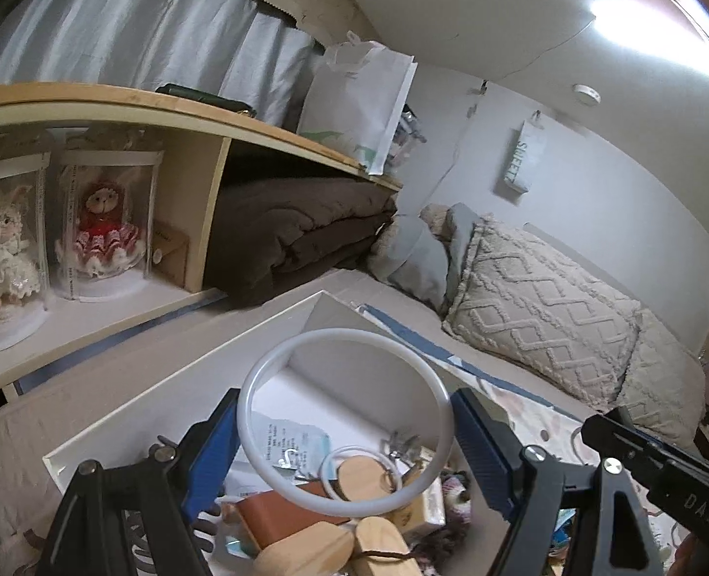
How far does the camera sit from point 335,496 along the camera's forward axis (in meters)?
0.213

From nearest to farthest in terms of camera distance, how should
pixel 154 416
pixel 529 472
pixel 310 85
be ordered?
pixel 529 472, pixel 154 416, pixel 310 85

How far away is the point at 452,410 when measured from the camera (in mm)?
104

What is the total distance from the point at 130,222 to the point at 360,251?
0.633m

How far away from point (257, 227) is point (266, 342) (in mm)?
247

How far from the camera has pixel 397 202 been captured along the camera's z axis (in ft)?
4.293

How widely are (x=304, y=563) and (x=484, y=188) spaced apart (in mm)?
1326

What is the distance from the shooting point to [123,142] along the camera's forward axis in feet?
0.867

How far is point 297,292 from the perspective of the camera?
2.064 ft

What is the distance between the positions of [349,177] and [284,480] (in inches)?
32.00

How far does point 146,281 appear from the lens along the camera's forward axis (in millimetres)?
399

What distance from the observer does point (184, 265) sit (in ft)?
1.359

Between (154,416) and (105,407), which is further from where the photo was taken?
(105,407)

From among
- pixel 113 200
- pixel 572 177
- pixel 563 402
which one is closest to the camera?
pixel 113 200

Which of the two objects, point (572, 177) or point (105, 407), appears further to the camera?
point (572, 177)

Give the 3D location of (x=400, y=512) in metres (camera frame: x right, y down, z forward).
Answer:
(0.044, 0.203, 0.215)

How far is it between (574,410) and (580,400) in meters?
0.111

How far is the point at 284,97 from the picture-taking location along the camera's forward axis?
0.761m

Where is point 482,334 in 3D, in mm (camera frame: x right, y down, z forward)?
(352, 123, 765)

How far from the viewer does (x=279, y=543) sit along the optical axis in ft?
0.438

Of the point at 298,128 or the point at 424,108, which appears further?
the point at 424,108

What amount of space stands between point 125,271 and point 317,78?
746 mm

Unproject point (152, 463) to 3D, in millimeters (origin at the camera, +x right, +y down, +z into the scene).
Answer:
(-53, 45, 55)
